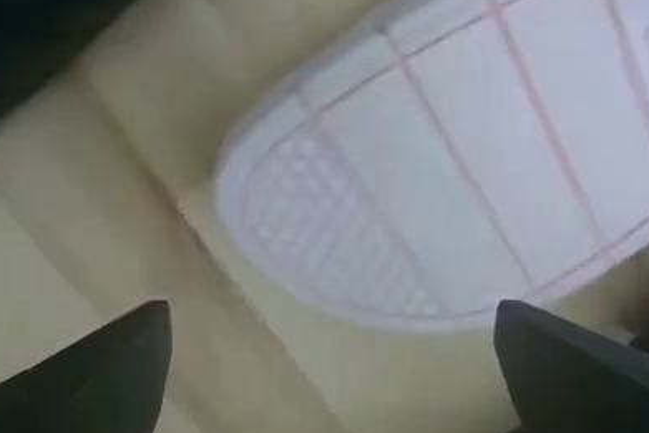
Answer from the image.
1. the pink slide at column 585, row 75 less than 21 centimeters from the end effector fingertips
Yes.
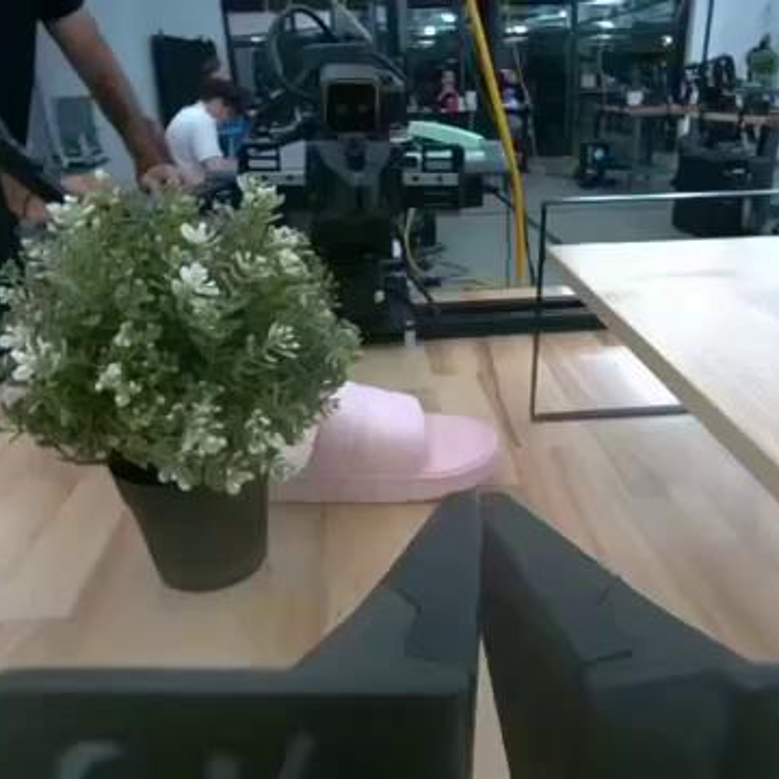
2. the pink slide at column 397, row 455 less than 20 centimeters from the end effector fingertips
No.
